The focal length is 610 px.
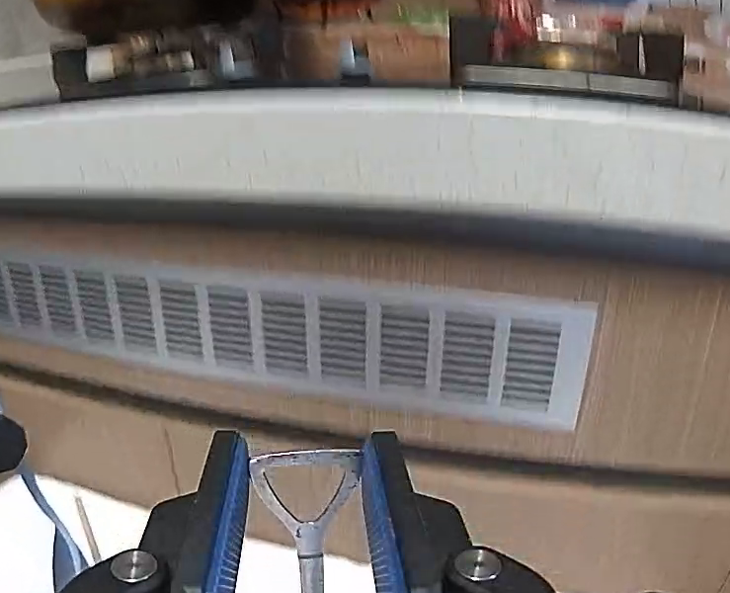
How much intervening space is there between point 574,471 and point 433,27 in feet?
2.137

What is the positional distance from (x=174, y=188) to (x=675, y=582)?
1.432 ft

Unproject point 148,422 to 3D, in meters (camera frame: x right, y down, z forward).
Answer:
(-0.166, 0.099, 0.444)

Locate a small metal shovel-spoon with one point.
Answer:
[308,569]

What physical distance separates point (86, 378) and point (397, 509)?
1.360 feet

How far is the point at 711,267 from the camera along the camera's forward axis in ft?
0.956

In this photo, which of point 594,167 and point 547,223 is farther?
point 547,223

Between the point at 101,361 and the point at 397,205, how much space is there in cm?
26.9

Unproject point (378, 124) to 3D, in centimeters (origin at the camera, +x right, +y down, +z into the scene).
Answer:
(0.8, -8.3, 28.6)

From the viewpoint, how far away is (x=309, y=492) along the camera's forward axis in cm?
42.0

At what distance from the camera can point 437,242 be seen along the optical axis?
32.9cm

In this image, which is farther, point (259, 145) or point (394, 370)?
point (394, 370)

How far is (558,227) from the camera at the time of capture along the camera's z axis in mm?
308

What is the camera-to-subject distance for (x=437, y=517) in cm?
9.2

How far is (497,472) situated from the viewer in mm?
384

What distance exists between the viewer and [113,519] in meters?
0.457

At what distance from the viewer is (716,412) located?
31.9 cm

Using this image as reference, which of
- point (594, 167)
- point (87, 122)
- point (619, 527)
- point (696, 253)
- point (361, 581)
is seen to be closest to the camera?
point (594, 167)
